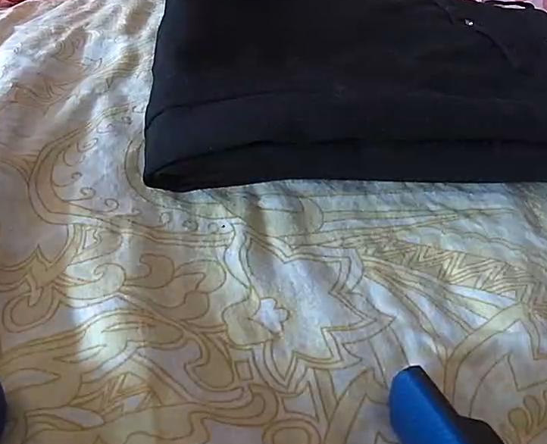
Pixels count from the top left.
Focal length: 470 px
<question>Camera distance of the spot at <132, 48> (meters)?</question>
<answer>0.257 meters.</answer>
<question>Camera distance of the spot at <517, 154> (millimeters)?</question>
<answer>176 millimeters.</answer>
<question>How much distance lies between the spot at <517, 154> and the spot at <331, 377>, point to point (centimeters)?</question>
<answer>12.8 centimeters.</answer>
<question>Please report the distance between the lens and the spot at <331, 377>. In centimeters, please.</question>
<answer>11.4 centimeters.</answer>
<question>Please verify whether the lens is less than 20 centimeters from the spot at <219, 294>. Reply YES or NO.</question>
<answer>YES.</answer>
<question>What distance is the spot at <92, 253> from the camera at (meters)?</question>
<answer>0.136 meters.</answer>
